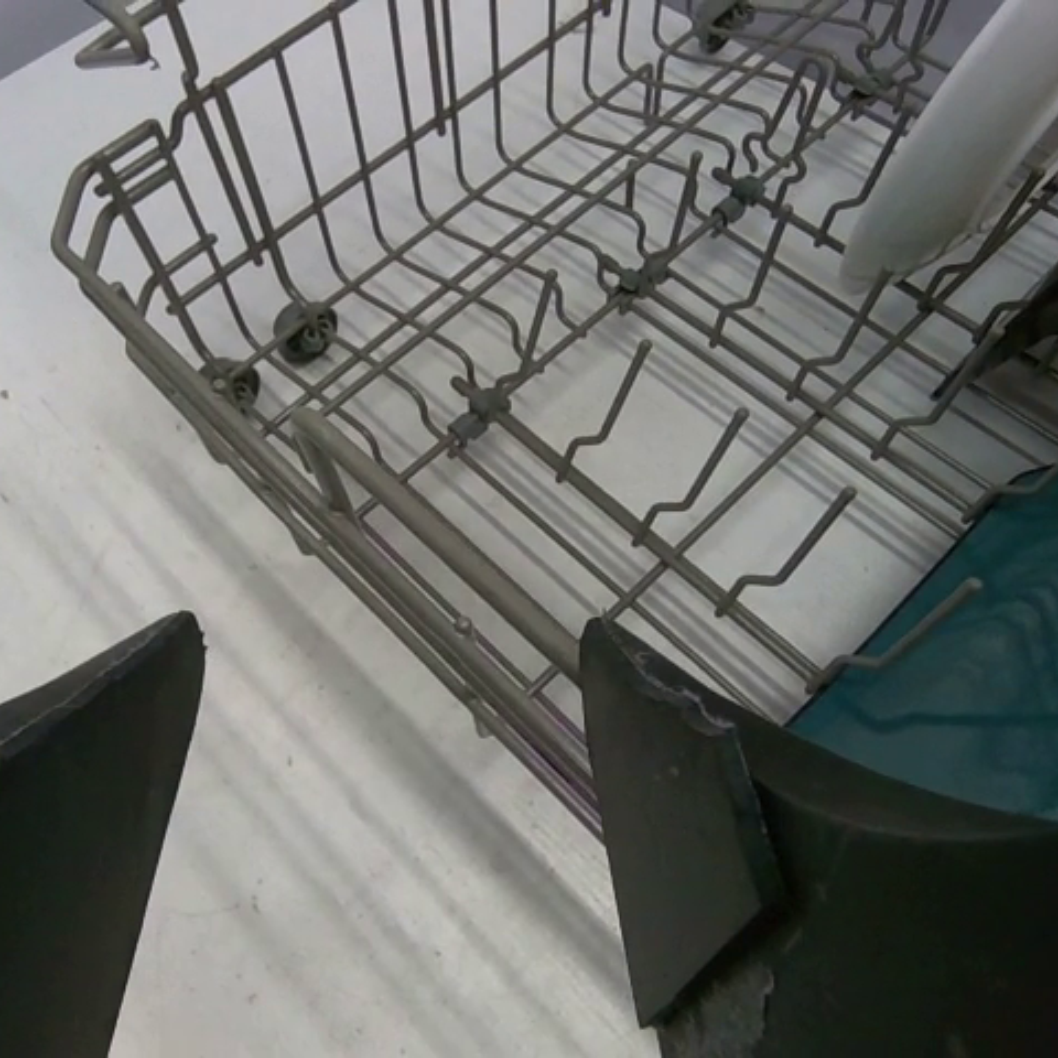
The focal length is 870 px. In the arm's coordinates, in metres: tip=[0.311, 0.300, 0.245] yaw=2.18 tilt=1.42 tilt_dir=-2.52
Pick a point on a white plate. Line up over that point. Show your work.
White plate: pixel (1039, 78)
Spot straight below the gripper: (459, 867)
Gap right in the image ≈ 0.193 m
Gap up in the image ≈ 0.198 m
Image right, in the arm's axes = (cos(yaw), sin(yaw)) = (cos(2.18), sin(2.18)) = (-0.572, 0.820)
Image up, in the arm's axes = (-sin(yaw), cos(yaw)) = (-0.820, -0.572)
Move = gap right * image right + gap up * image up = 0.193 * (-0.572, 0.820) + 0.198 * (-0.820, -0.572) = (-0.273, 0.045) m
New position = tip + move = (0.311, 0.300) + (-0.273, 0.045) = (0.038, 0.345) m
Distance to move = sqrt((-0.273)^2 + 0.045^2) = 0.277 m
Lined up before the move (within 0.02 m)? 0.277 >= 0.02, so no
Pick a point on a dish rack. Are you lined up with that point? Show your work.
Dish rack: pixel (486, 214)
Spot straight below the gripper: (459, 867)
Gap right in the image ≈ 0.021 m
Gap up in the image ≈ 0.355 m
Image right, in the arm's axes = (cos(yaw), sin(yaw)) = (cos(2.18), sin(2.18)) = (-0.572, 0.820)
Image up, in the arm's axes = (-sin(yaw), cos(yaw)) = (-0.820, -0.572)
Move = gap right * image right + gap up * image up = 0.021 * (-0.572, 0.820) + 0.355 * (-0.820, -0.572) = (-0.303, -0.186) m
New position = tip + move = (0.311, 0.300) + (-0.303, -0.186) = (0.008, 0.114) m
Distance to move = sqrt((-0.303)^2 + (-0.186)^2) = 0.356 m
Lined up (within 0.02 m)? 0.356 >= 0.02, so no
